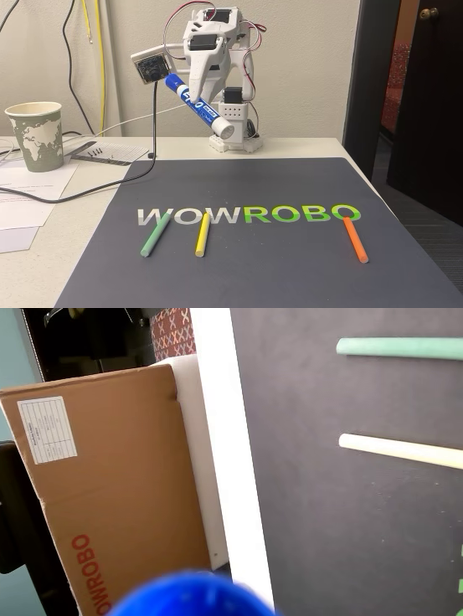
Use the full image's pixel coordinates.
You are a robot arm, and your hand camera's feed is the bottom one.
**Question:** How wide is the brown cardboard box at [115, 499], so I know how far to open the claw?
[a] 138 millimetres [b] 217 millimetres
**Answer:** b

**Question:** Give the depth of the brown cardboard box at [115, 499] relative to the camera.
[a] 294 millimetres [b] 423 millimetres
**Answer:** b

